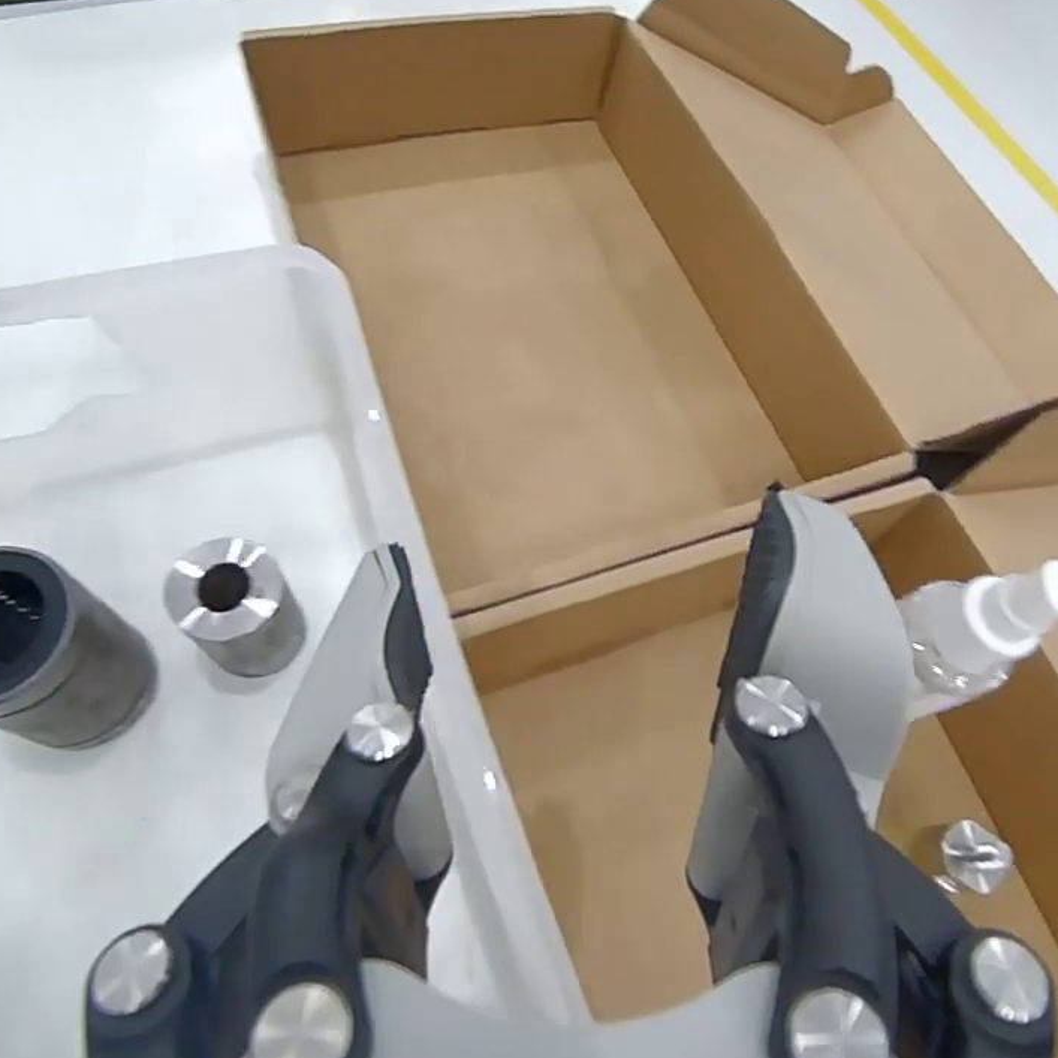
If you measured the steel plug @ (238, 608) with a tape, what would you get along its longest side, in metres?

0.056 m

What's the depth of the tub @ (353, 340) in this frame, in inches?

9.7 in

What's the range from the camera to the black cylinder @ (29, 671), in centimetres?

21.0 cm

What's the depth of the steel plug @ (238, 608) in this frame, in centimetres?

24.8 cm

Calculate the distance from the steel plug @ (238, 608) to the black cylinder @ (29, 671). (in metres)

0.061 m

